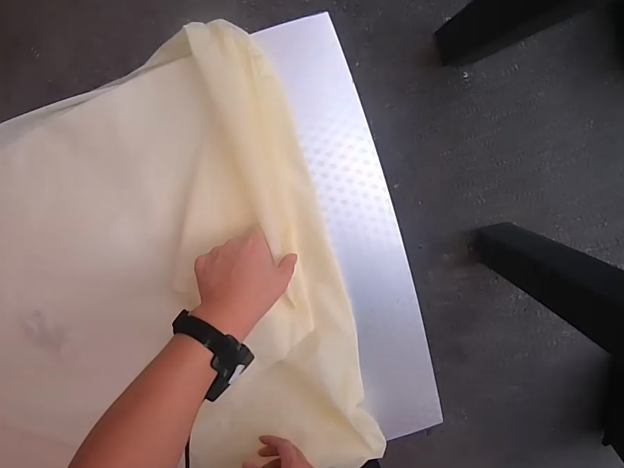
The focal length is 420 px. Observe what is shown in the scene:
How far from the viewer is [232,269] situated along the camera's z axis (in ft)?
1.38

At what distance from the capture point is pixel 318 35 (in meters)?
0.47

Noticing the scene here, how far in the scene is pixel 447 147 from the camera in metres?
1.06

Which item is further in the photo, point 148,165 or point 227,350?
point 148,165

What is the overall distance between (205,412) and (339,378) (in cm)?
19.0

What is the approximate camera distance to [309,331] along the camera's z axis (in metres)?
0.52

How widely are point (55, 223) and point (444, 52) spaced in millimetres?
981

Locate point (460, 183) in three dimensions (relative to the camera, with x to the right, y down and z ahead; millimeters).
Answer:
(402, -136, 1084)

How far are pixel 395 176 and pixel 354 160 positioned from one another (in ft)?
1.87

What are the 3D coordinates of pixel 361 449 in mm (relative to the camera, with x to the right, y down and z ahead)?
(70, 295, 522)

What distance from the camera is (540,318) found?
1178 mm

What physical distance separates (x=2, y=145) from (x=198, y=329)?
415 millimetres

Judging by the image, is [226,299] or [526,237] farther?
[526,237]

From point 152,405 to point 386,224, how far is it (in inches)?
13.62

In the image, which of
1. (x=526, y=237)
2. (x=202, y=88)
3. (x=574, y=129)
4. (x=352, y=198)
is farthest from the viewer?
(x=574, y=129)

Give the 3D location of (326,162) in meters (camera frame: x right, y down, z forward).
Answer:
(0.017, -0.087, 0.505)

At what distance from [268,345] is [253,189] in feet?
0.63

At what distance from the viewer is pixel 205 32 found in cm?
45.0

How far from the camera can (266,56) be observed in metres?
0.46

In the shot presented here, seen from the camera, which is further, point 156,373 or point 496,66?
point 496,66

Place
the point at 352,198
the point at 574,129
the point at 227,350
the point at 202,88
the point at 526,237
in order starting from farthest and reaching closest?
the point at 574,129 > the point at 526,237 > the point at 352,198 > the point at 202,88 > the point at 227,350

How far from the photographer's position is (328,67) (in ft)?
1.57

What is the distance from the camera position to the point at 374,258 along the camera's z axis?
1.743 ft
